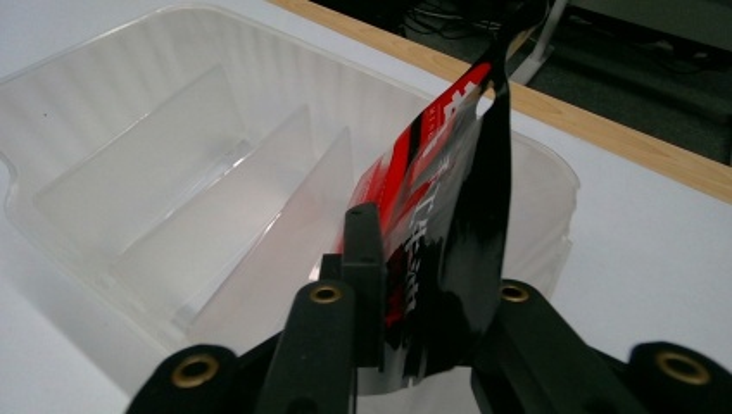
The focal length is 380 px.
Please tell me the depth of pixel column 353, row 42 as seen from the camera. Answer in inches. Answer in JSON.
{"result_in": 14.4}
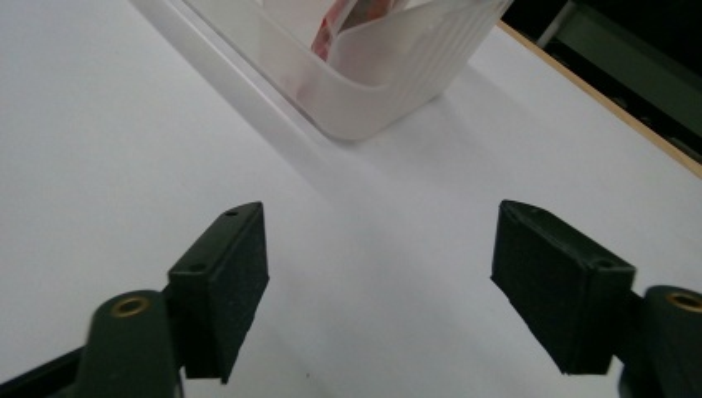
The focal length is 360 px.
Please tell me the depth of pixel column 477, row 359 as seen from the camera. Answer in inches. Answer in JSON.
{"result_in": 7.0}
